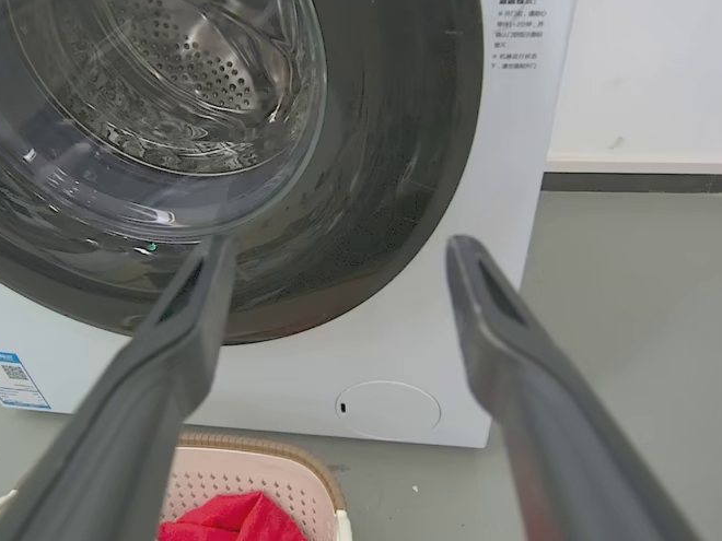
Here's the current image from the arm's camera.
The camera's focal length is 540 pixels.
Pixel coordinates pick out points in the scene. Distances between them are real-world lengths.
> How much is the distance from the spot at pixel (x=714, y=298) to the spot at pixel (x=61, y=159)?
0.889 metres
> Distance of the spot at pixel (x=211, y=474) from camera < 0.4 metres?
No
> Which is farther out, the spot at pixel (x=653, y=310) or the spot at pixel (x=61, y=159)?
The spot at pixel (x=653, y=310)
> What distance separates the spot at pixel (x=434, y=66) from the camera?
0.308 metres
